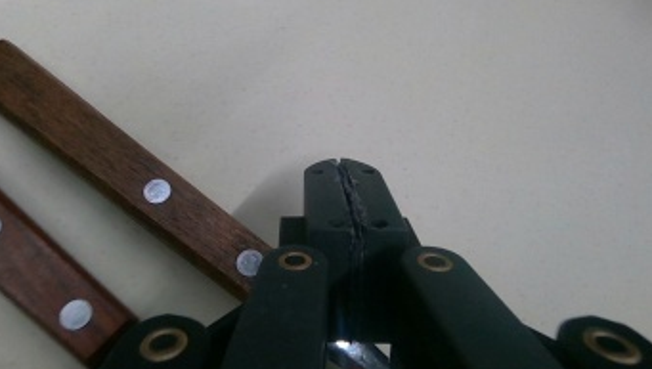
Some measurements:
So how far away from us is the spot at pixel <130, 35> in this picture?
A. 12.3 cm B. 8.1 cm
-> A
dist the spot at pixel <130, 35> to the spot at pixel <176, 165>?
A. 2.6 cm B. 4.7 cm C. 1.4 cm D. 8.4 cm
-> B
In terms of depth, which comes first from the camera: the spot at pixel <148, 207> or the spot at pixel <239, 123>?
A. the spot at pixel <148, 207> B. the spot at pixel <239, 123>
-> A
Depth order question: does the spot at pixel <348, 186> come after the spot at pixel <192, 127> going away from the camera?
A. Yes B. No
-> B
